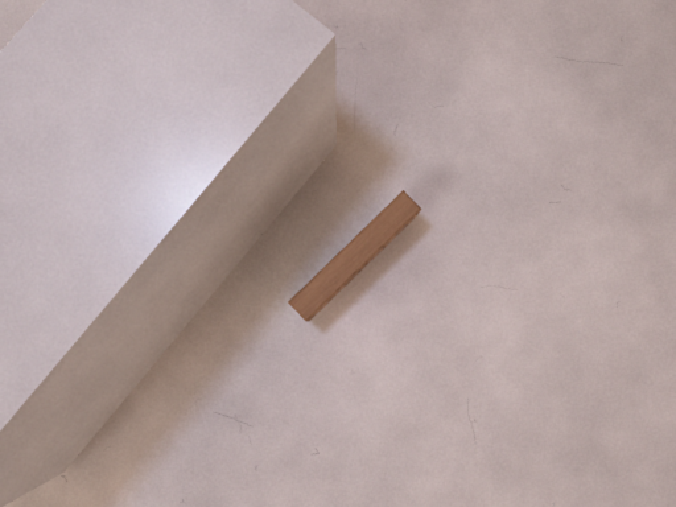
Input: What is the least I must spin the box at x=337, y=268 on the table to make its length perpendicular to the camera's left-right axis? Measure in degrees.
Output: 46
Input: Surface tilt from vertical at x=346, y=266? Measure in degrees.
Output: 90
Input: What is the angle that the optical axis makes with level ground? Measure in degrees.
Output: 84
